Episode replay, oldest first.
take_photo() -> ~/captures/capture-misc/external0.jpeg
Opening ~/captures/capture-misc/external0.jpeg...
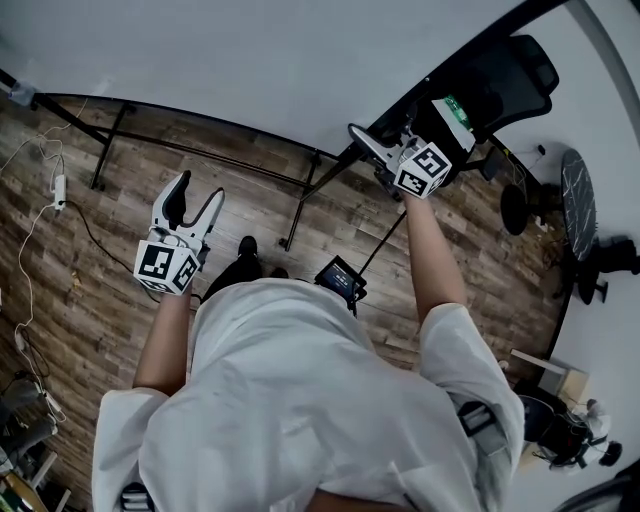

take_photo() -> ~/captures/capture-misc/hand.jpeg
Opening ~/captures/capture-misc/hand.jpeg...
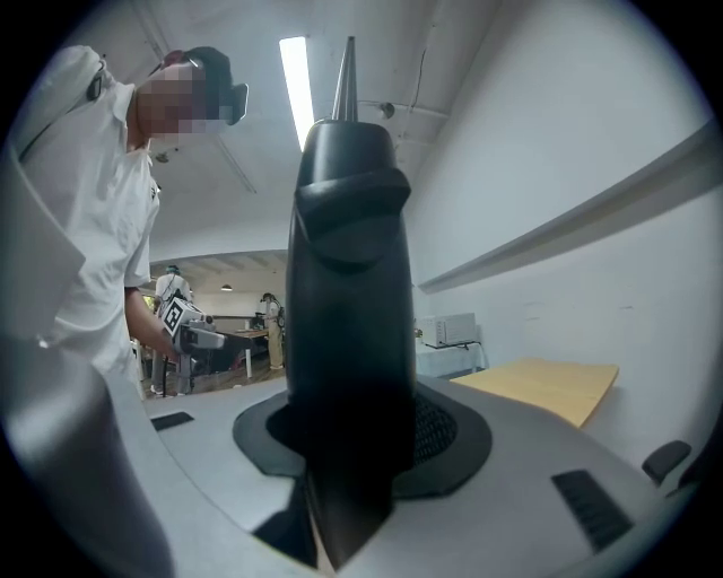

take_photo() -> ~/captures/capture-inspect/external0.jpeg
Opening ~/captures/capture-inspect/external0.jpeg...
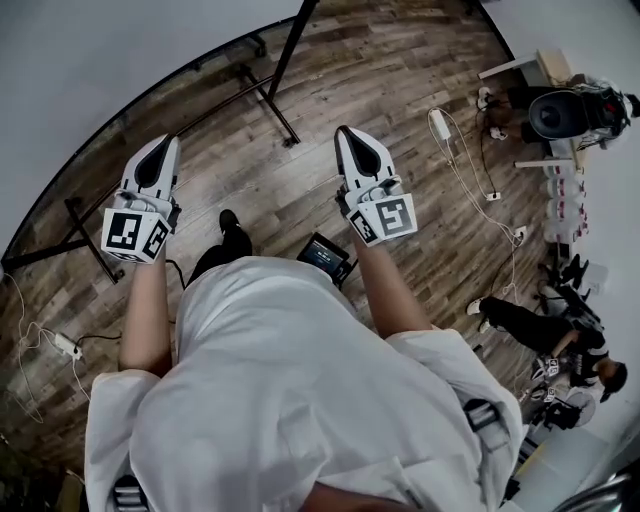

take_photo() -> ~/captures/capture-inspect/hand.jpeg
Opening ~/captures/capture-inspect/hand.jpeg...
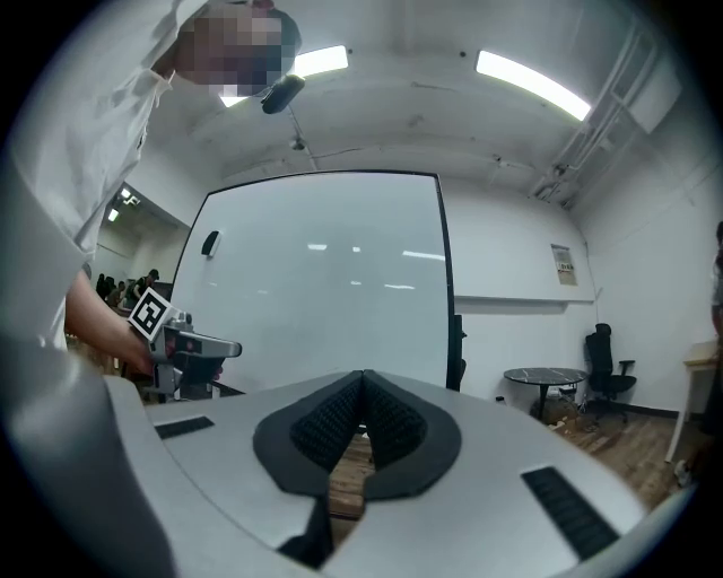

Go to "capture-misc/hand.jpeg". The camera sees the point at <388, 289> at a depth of 8 cm.
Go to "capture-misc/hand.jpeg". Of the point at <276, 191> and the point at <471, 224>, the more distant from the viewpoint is the point at <276, 191>.
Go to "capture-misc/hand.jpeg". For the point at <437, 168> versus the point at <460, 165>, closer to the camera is the point at <460, 165>.
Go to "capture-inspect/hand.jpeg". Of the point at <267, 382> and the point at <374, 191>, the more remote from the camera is the point at <374, 191>.
